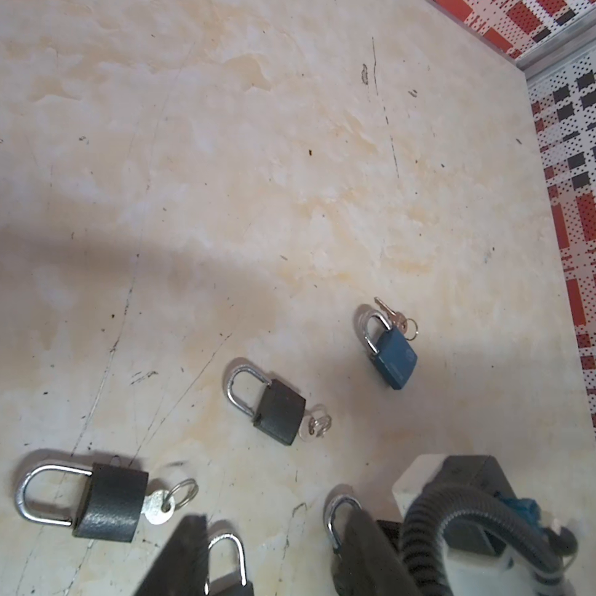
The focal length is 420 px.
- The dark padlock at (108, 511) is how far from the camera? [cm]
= 20.4
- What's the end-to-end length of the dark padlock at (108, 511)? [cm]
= 5.8
